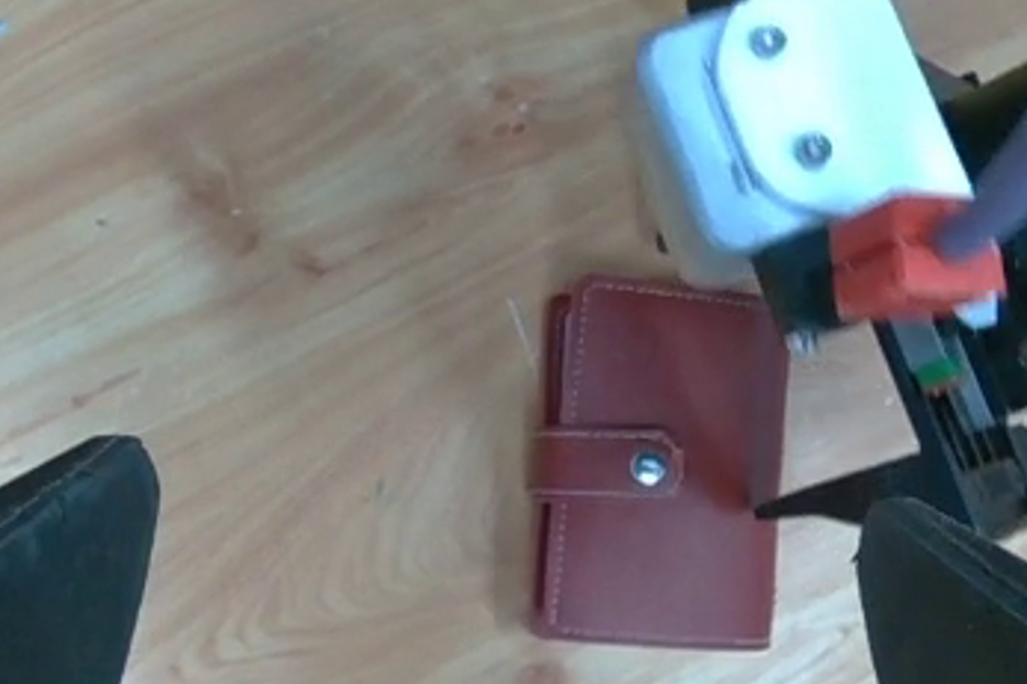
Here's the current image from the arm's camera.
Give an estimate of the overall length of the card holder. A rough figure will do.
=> around 4 inches
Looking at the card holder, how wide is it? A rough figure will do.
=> around 3 inches
